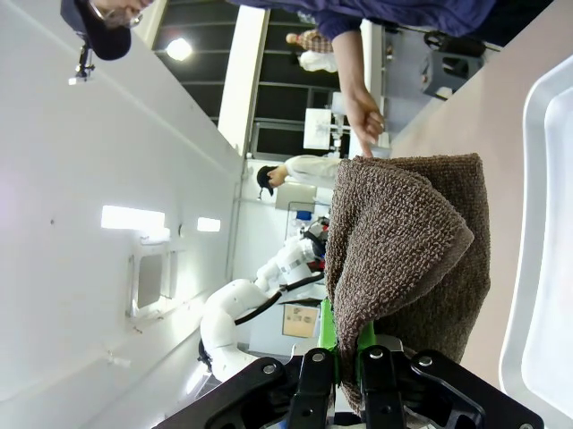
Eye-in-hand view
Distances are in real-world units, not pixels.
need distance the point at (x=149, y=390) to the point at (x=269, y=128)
17 ft
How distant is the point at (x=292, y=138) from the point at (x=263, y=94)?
4 ft
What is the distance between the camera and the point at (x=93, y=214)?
7 ft
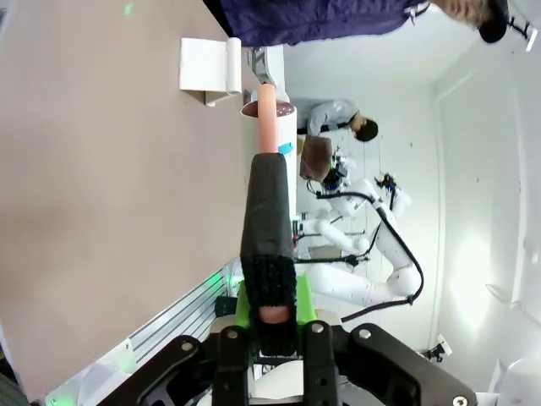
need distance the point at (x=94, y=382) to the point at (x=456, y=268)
13 ft
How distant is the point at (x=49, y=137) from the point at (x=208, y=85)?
1 ft
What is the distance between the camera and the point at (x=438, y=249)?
12 ft
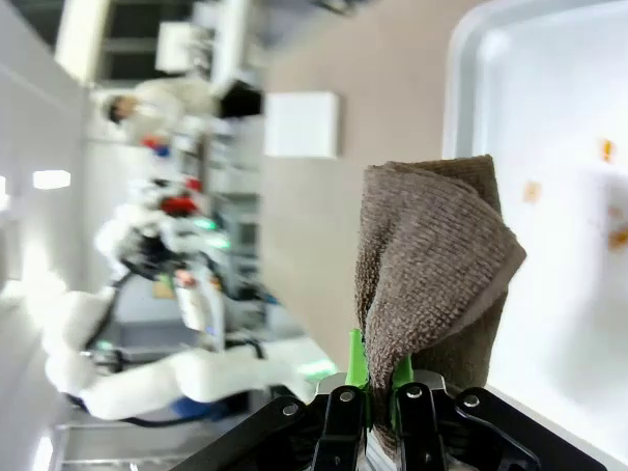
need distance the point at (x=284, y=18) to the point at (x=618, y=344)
12 ft
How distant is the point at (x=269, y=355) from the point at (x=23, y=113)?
11 ft
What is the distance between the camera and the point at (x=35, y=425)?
8 ft
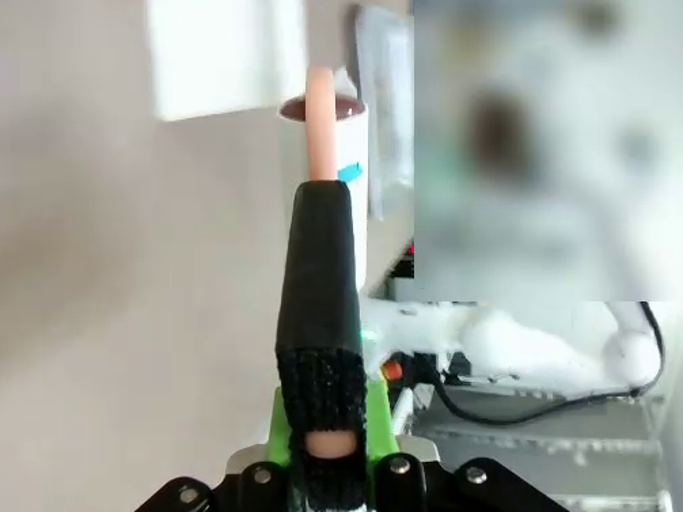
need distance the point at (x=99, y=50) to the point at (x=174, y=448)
1 ft
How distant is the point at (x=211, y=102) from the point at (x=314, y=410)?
1 ft
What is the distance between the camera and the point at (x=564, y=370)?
3 ft
